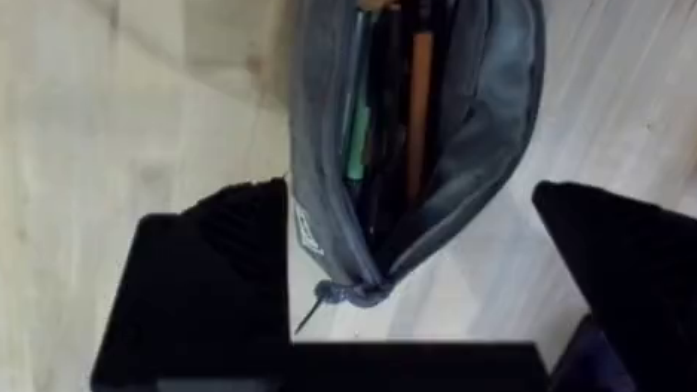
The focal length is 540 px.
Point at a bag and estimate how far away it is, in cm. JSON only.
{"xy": [494, 45], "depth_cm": 25.8}
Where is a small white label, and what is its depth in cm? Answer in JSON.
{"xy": [309, 242], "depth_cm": 35.1}
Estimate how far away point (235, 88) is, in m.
0.337
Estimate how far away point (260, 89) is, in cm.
33.8
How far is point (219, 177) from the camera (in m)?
0.366
